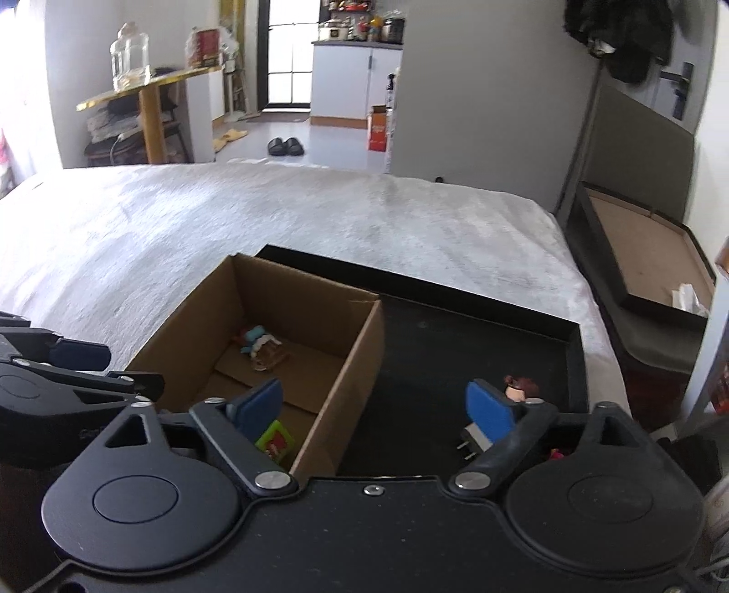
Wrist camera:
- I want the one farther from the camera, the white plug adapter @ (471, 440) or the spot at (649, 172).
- My answer is the spot at (649, 172).
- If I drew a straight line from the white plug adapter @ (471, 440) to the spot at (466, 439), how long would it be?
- My estimate is 0.007 m.
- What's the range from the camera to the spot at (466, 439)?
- The camera is 0.271 m from the spot at (466, 439).
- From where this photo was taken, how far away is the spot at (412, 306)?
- Around 0.392 m.
